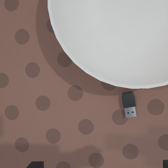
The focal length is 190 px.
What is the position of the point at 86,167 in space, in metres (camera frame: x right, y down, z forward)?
(0.003, 0.103, 0.228)

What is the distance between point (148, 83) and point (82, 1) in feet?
0.383

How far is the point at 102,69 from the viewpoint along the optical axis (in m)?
0.193

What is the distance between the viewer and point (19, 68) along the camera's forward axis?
9.36 inches

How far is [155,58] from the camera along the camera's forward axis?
201mm

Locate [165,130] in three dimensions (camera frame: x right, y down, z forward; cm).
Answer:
(9.5, 5.4, 21.3)

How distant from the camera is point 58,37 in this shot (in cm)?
18.3

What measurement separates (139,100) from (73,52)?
96 mm

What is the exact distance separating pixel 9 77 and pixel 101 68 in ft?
0.399

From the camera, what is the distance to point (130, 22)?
8.35 inches

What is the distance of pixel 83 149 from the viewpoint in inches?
8.98

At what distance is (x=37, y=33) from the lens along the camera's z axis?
0.233 m

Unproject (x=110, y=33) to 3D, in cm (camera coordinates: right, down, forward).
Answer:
(3.0, -5.8, 21.6)

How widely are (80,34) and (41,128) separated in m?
0.124

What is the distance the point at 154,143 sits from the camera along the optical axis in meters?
0.215

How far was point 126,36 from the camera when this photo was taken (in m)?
0.213
